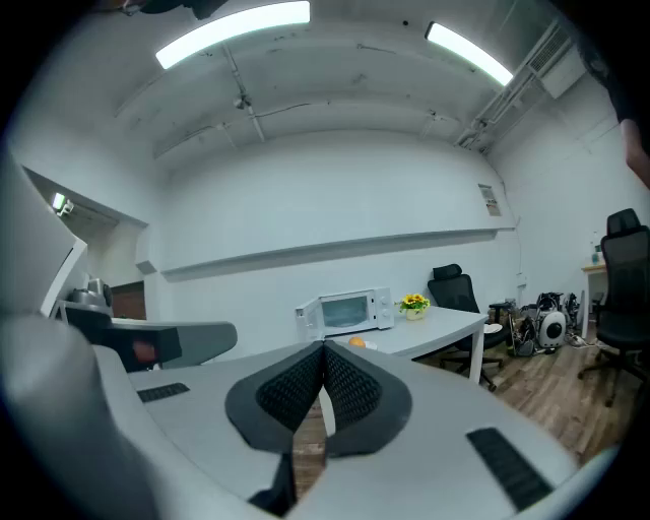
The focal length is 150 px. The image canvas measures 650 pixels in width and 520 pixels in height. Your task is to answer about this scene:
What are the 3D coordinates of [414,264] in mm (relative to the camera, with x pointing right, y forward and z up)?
(1046, 1647, -13)

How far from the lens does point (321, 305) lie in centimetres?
90.5

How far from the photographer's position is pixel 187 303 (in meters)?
1.54

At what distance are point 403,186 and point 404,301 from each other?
4.720 ft

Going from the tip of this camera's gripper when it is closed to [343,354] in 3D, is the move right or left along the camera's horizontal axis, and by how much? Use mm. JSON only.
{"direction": "right", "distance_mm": 19}

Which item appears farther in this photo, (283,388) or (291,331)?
(291,331)

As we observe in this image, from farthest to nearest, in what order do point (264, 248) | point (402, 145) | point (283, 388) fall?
point (402, 145) > point (264, 248) > point (283, 388)

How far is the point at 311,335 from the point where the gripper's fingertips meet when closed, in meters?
0.56

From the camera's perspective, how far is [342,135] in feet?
5.72

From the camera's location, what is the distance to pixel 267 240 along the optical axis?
1.51 meters

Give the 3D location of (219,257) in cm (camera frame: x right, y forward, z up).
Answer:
(-115.5, 147.9, 6.6)

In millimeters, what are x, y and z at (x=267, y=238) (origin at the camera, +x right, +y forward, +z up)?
(-599, 1513, 261)

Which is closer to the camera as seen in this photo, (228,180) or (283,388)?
(283,388)

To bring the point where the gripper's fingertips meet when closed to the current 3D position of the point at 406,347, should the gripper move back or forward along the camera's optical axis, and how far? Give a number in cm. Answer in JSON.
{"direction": "forward", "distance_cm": 46.8}

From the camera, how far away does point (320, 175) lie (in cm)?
162.7

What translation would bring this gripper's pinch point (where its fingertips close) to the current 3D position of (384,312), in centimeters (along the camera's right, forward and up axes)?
(35.2, 73.7, -23.4)

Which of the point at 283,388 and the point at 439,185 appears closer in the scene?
the point at 283,388

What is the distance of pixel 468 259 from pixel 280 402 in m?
2.56

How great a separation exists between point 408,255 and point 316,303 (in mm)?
1374

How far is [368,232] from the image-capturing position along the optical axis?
1.54 meters

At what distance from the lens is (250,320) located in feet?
5.04

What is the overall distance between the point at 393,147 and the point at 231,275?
2.69 meters

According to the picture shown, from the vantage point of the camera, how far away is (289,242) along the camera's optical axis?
151.1cm

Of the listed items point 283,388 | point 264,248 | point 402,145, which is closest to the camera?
point 283,388

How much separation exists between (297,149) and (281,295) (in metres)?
1.80

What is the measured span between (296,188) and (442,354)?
2480 mm

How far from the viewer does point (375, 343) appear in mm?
673
